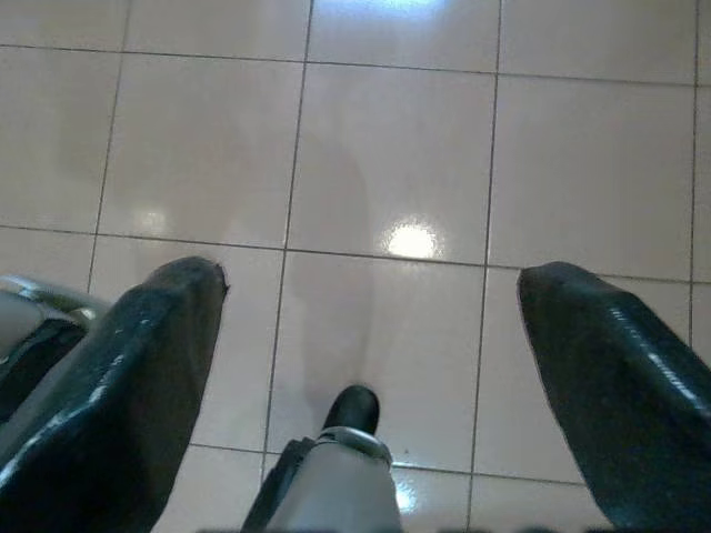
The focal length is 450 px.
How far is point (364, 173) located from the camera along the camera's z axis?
0.677 m

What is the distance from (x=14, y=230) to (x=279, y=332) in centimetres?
43.8

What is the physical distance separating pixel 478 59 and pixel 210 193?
454 millimetres

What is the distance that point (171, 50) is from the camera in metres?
0.702

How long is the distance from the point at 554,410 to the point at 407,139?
62.2cm

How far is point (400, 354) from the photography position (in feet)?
2.141

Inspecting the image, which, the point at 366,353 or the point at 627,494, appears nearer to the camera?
the point at 627,494

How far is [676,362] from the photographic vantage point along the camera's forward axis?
61mm

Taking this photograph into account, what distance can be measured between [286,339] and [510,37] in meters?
0.568

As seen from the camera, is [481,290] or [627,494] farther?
[481,290]

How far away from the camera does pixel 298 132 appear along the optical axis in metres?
0.682

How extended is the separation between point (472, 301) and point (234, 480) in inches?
16.95

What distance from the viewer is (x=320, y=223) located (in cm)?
67.0

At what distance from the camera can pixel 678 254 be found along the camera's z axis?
0.643m

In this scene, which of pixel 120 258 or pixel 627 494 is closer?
pixel 627 494

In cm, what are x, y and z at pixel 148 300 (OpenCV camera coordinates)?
(-3.3, 0.6, 7.1)

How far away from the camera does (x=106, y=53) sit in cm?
71.6

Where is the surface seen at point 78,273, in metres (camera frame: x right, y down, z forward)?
(-0.421, 0.019, 0.680)

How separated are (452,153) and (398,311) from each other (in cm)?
24.8

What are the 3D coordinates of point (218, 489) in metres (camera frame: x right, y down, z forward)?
(-0.199, 0.329, 0.648)

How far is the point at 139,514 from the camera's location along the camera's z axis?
0.224 ft
